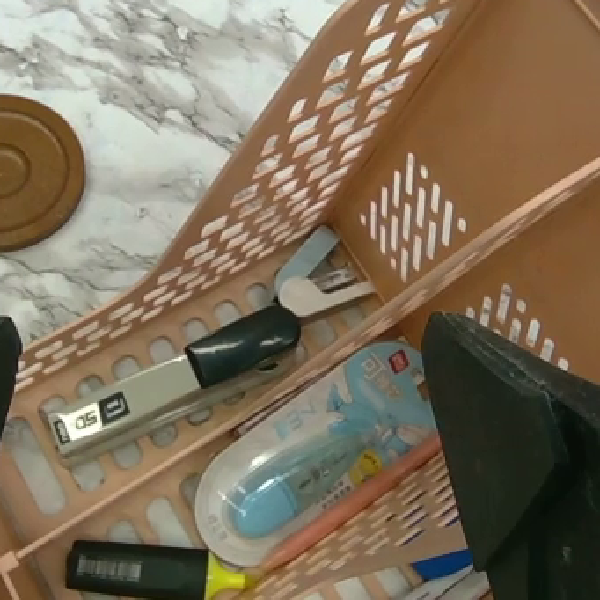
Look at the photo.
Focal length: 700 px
Q1. Operator question: is the stapler at (169,387) to the gripper's left in this view? Write 1 for yes and 0 for no.
A1. 1

Q2. find the forward offset of the stapler at (169,387) from the fingertips along the gripper's axis
A2. Roughly 3.7 in

